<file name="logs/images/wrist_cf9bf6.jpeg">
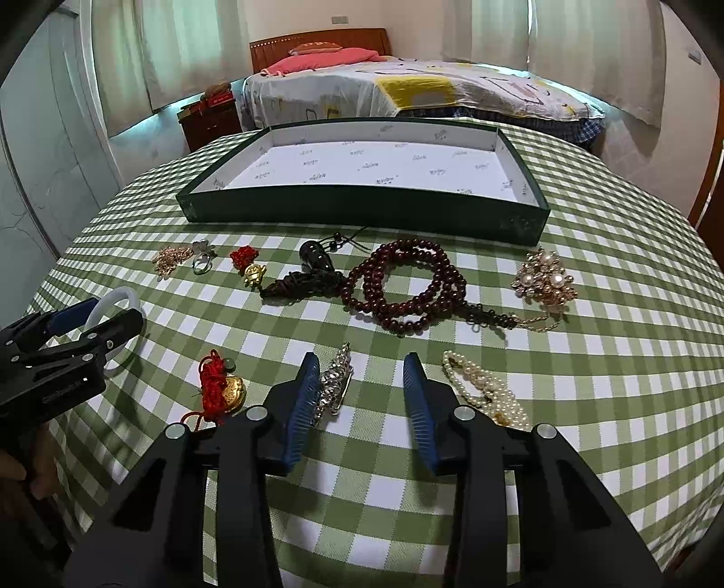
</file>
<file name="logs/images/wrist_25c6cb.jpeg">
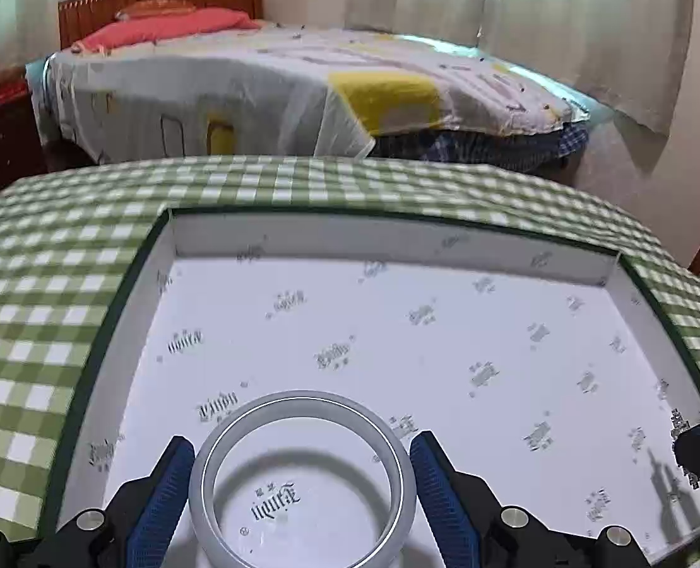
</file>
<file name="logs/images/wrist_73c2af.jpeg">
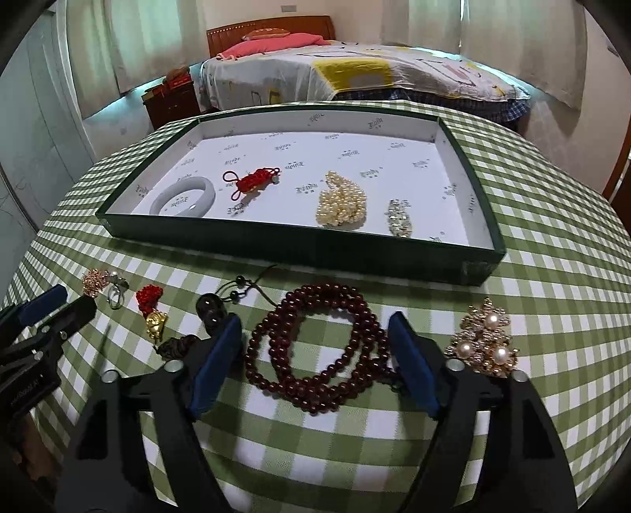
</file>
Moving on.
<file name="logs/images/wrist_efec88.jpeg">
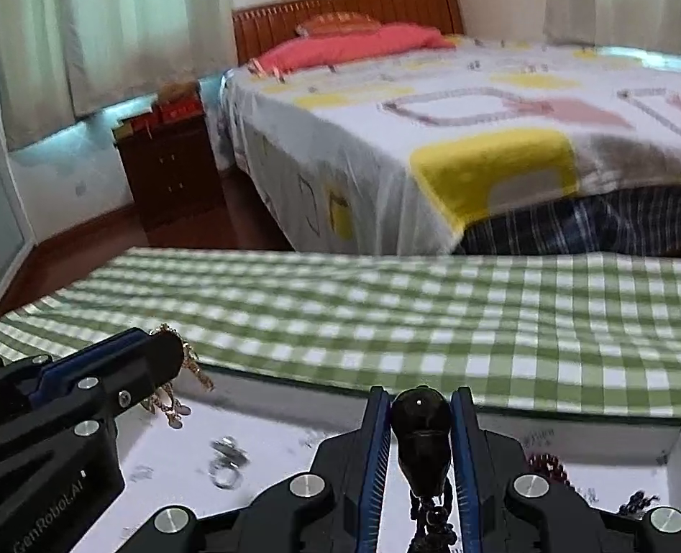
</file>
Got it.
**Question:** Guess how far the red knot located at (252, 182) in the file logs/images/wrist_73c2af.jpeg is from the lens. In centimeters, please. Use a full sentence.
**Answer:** From the lens, the red knot located at (252, 182) in the file logs/images/wrist_73c2af.jpeg is about 19.5 cm away.

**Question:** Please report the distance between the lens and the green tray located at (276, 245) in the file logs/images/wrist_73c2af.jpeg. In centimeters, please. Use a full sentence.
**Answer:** The range from the camera to the green tray located at (276, 245) in the file logs/images/wrist_73c2af.jpeg is 13.7 cm.

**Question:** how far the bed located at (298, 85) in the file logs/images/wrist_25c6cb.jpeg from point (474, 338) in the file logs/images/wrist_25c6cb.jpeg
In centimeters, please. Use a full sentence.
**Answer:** Taking depth into account, the bed located at (298, 85) in the file logs/images/wrist_25c6cb.jpeg and point (474, 338) in the file logs/images/wrist_25c6cb.jpeg are 39.1 cm apart.

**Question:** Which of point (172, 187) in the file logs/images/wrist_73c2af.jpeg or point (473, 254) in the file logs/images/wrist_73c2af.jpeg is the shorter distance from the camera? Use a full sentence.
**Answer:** Between point (172, 187) in the file logs/images/wrist_73c2af.jpeg and point (473, 254) in the file logs/images/wrist_73c2af.jpeg, the one that comes first in depth is point (473, 254) in the file logs/images/wrist_73c2af.jpeg.

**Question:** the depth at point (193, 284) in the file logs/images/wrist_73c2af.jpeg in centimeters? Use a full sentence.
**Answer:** The estimated depth of point (193, 284) in the file logs/images/wrist_73c2af.jpeg from the camera is 14.7 cm.

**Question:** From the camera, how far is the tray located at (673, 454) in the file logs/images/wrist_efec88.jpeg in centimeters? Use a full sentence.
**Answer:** Judging by eye, the tray located at (673, 454) in the file logs/images/wrist_efec88.jpeg is 16.2 cm from the camera.

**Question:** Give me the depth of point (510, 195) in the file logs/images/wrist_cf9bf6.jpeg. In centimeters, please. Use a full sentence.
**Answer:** The distance between the lens and point (510, 195) in the file logs/images/wrist_cf9bf6.jpeg is 23.1 cm.

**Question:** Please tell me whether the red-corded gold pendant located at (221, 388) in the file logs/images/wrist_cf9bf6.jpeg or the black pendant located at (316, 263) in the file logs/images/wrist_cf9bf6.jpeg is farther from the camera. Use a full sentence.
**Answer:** Between the red-corded gold pendant located at (221, 388) in the file logs/images/wrist_cf9bf6.jpeg and the black pendant located at (316, 263) in the file logs/images/wrist_cf9bf6.jpeg, the greater distance from the camera belongs to the black pendant.

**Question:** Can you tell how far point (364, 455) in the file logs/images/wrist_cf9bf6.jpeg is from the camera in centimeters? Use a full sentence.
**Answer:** The range from the camera to point (364, 455) in the file logs/images/wrist_cf9bf6.jpeg is 10.5 cm.

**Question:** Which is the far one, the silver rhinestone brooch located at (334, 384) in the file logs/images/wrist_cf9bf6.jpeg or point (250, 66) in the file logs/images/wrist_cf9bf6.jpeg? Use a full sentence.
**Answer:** Of the silver rhinestone brooch located at (334, 384) in the file logs/images/wrist_cf9bf6.jpeg and point (250, 66) in the file logs/images/wrist_cf9bf6.jpeg, the more distant from the viewpoint is point (250, 66) in the file logs/images/wrist_cf9bf6.jpeg.

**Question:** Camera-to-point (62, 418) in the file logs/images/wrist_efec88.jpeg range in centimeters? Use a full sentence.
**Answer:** Point (62, 418) in the file logs/images/wrist_efec88.jpeg is at a depth of 9.8 cm.

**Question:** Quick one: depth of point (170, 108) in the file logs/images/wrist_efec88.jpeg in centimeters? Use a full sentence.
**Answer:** Point (170, 108) in the file logs/images/wrist_efec88.jpeg lies at roughly 191.3 cm from the camera.

